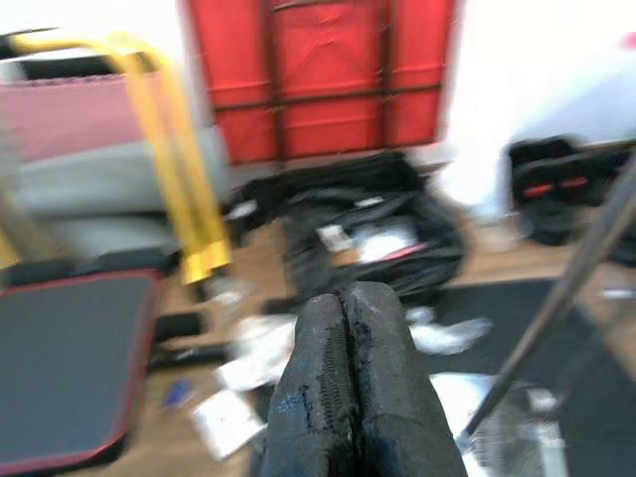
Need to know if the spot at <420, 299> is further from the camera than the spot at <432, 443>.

Yes

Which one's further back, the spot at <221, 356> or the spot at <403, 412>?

The spot at <221, 356>

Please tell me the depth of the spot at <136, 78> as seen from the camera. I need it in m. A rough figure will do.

Approximately 0.98 m

